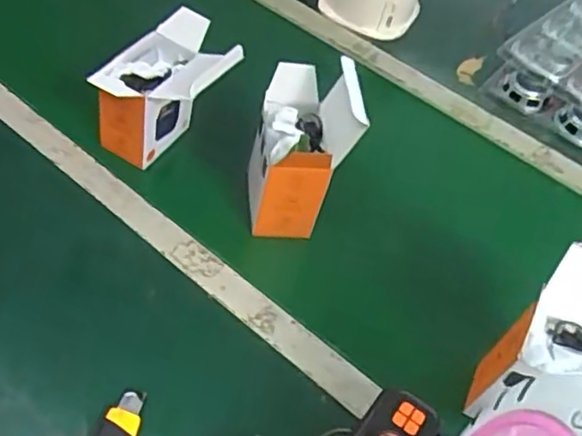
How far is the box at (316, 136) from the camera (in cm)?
69.2
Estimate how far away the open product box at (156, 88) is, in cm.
72.4
